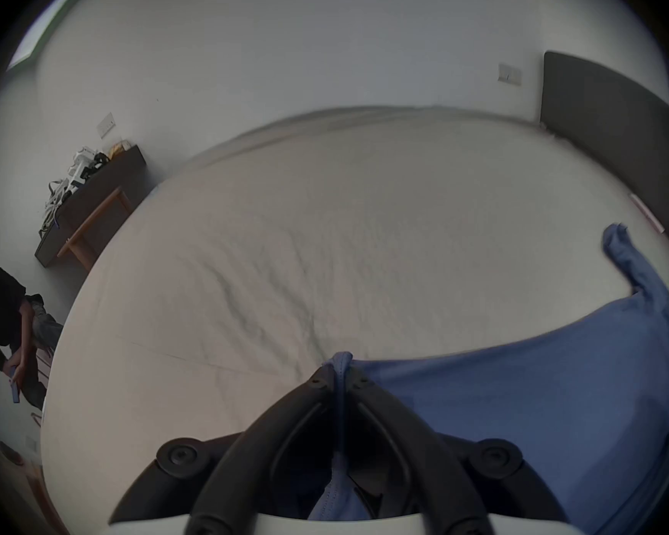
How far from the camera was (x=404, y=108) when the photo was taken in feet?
2.41

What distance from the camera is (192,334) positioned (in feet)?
0.63

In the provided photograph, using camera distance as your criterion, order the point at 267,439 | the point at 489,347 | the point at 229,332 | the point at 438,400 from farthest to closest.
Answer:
the point at 229,332, the point at 489,347, the point at 438,400, the point at 267,439

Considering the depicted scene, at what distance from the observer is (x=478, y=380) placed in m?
0.12

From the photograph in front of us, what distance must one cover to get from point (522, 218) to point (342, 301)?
10.80 inches

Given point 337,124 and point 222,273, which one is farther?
point 337,124

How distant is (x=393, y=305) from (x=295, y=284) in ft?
0.32

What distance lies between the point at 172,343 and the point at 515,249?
15.78 inches

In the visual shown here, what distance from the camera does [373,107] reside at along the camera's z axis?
2.517ft

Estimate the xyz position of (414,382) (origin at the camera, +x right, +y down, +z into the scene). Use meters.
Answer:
(0.054, 0.078, 0.127)

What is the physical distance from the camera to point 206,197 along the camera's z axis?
42.2cm

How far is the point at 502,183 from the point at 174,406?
1.776ft

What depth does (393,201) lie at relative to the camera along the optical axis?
281mm

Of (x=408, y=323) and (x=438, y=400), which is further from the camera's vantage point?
(x=408, y=323)

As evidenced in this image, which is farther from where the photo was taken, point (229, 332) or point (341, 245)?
point (341, 245)

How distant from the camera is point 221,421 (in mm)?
133

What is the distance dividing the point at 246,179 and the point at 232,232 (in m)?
0.20

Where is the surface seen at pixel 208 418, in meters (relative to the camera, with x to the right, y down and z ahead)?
(-0.107, 0.126, 0.134)

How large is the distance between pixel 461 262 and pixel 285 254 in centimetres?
19.2

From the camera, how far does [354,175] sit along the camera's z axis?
0.35 metres

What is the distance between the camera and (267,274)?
9.04 inches

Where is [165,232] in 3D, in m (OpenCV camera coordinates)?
(-0.355, -0.076, 0.365)

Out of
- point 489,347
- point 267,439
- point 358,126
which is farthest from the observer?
point 358,126
